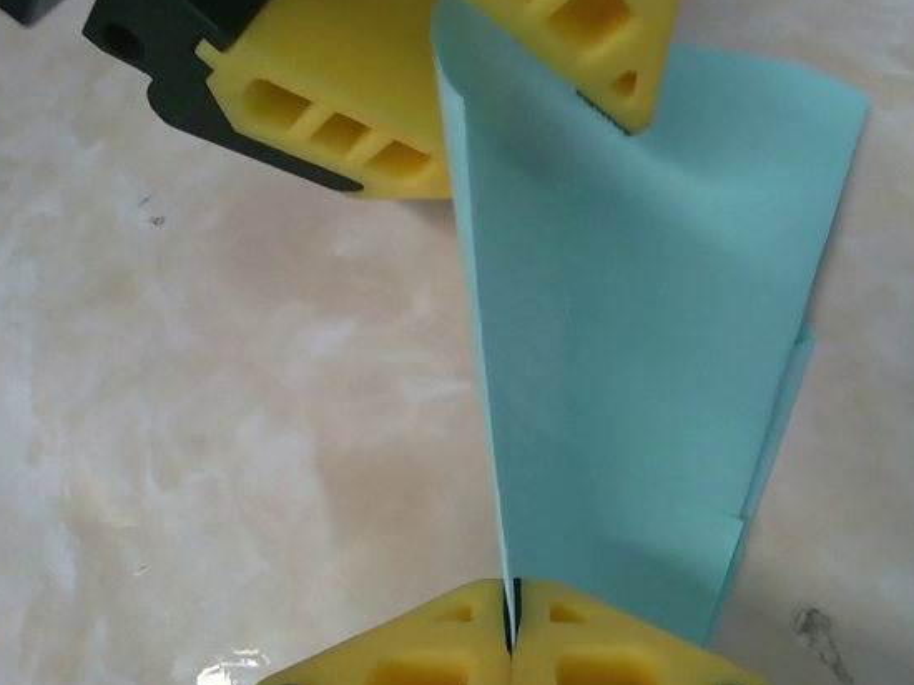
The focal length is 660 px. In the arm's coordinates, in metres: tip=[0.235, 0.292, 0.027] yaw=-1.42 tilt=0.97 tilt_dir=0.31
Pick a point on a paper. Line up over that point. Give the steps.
Paper: at (643, 330)
Where the gripper would land: (538, 632)
Offset right in the picture ≈ 0.022 m
Offset up in the picture ≈ 0.054 m
Picture right, in the arm's axes = (cos(yaw), sin(yaw)) = (cos(-1.42), sin(-1.42)) = (0.150, -0.989)
Picture up, in the arm's axes = (-sin(yaw), cos(yaw)) = (0.989, 0.150)
Move = offset right · picture right + offset up · picture up = 0.022 · (0.150, -0.989) + 0.054 · (0.989, 0.150) = (0.057, -0.014) m
Target = tip + move = (0.235, 0.292) + (0.057, -0.014) = (0.292, 0.278) m
Length of the move = √(0.057² + (-0.014)²) = 0.059 m
Lined up before moving (within 0.02 m)? 0.059 ≥ 0.02, so no
